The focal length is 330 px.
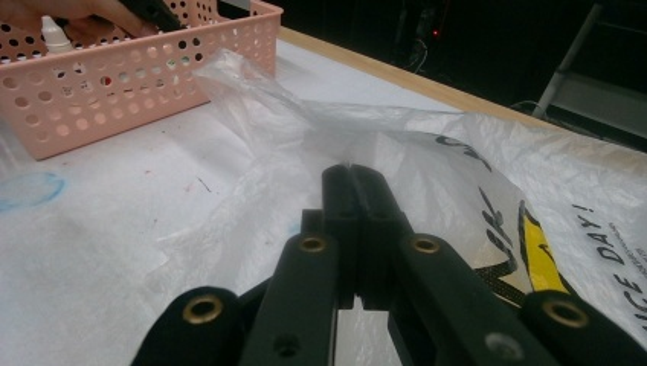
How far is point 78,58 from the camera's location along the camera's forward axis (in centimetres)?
26.0

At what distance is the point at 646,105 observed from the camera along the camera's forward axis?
1191 millimetres

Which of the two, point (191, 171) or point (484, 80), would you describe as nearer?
point (191, 171)

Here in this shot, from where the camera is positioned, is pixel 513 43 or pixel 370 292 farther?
pixel 513 43

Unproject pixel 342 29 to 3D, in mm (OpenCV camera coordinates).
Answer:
(94, -736, 1589)

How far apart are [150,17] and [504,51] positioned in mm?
1591

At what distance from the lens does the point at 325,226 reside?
0.267 feet

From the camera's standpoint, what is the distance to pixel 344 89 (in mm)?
414

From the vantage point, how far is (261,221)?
24.1cm

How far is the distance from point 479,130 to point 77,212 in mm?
343

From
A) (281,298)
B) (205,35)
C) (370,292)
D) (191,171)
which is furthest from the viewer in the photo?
(205,35)

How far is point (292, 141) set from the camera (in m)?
0.295

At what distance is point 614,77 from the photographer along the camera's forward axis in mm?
1217

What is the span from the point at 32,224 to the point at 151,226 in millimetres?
81

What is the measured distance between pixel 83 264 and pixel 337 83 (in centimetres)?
33.0

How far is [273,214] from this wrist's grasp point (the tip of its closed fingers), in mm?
143

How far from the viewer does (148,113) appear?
32.6cm

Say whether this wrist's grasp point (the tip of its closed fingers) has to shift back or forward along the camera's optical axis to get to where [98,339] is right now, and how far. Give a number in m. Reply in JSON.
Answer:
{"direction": "forward", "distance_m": 0.062}

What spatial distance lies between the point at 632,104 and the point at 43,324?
169.6cm

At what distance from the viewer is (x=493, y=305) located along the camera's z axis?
0.180 feet

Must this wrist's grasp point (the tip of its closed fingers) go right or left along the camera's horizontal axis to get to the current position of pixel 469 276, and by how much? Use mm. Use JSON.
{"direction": "right", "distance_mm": 19}

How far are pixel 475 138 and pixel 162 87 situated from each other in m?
0.303

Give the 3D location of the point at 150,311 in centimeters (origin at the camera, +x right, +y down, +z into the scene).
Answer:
(-9.8, 7.3, 18.7)

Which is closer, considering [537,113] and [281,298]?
[281,298]

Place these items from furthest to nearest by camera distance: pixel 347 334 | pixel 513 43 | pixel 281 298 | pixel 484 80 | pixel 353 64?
pixel 484 80, pixel 513 43, pixel 353 64, pixel 347 334, pixel 281 298

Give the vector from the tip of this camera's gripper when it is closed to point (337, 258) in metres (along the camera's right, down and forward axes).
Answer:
(-0.006, 0.009, -0.043)

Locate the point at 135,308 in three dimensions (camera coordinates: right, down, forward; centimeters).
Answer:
(-10.7, 7.2, 18.8)
